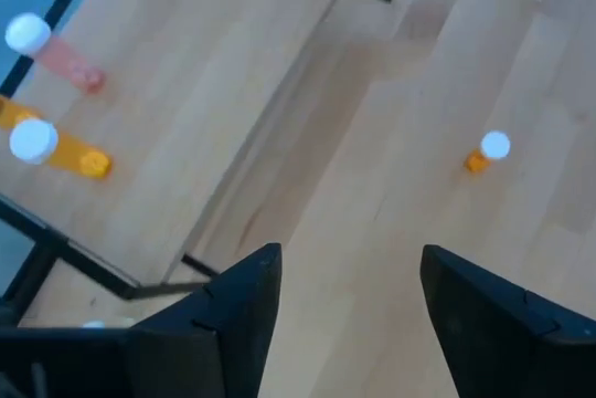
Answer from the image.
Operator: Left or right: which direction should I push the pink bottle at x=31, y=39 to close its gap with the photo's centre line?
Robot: right
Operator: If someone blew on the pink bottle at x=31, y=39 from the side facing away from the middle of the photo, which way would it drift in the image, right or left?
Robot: right
